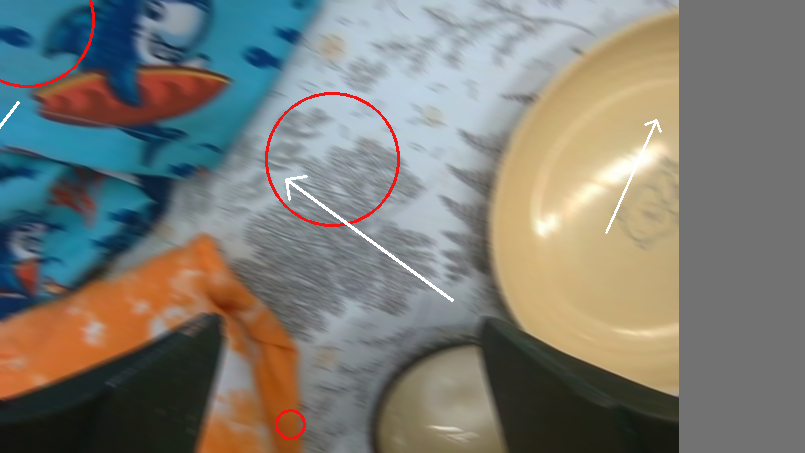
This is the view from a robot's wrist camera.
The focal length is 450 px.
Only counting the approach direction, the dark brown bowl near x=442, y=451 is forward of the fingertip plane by 0.01 m.
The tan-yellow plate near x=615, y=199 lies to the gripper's right.
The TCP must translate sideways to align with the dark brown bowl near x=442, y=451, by 0.06 m right.
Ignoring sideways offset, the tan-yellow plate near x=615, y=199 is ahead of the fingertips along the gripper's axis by 0.11 m.
